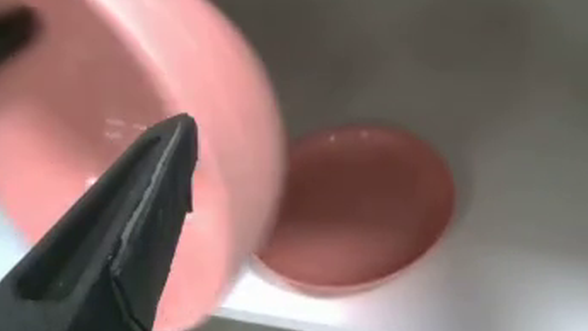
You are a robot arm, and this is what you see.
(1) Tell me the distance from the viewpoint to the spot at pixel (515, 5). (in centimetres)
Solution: 63.9
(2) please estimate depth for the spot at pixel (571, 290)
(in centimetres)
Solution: 37.6
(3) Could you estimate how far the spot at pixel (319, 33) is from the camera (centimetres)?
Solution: 68.8
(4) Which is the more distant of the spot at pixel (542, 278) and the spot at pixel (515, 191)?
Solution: spot at pixel (515, 191)
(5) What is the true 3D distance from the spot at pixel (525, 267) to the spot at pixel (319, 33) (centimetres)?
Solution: 40.1
